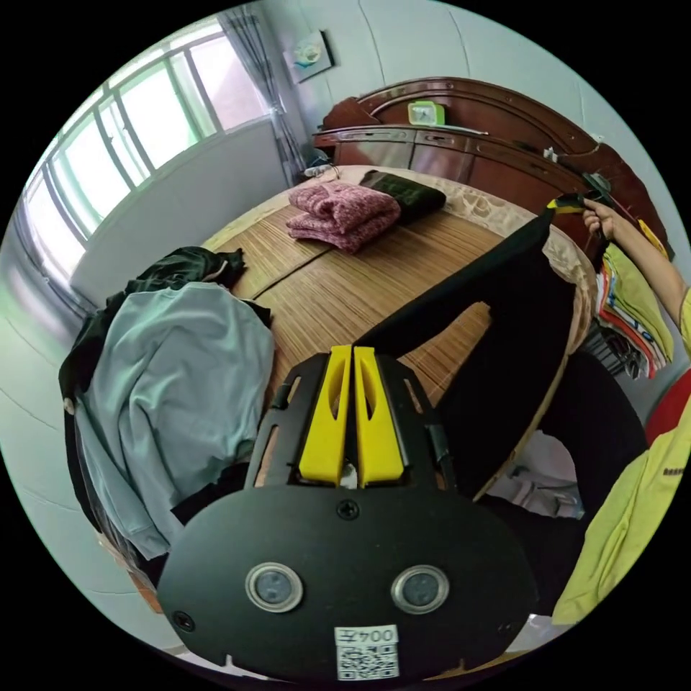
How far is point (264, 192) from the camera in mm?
1598

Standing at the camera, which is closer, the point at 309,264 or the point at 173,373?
the point at 173,373

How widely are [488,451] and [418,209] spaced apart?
0.847 meters

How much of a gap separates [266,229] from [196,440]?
39.54 inches

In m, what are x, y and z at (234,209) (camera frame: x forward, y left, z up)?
(1.531, 1.116, 1.392)

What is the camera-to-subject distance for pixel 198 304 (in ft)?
1.408

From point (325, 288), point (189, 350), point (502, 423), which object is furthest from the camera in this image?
point (325, 288)

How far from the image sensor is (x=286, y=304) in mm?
602

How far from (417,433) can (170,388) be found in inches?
19.43

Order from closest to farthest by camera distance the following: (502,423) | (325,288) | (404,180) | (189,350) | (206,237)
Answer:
(502,423), (189,350), (325,288), (404,180), (206,237)

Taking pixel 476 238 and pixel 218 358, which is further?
pixel 476 238

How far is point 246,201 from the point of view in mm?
1548

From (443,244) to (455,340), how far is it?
402 mm

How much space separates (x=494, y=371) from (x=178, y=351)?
28.16 inches

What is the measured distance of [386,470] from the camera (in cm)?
6.1

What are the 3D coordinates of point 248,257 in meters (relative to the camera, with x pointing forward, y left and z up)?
(0.801, 0.447, 0.425)

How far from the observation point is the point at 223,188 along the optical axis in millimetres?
1318

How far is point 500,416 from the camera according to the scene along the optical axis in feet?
1.072

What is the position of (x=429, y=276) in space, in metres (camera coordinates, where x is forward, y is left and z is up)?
(0.553, -0.242, 0.224)

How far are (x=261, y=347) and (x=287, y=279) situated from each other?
29.1 cm

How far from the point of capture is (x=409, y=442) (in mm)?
69

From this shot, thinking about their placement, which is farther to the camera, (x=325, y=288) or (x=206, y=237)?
(x=206, y=237)

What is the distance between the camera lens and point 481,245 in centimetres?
58.5
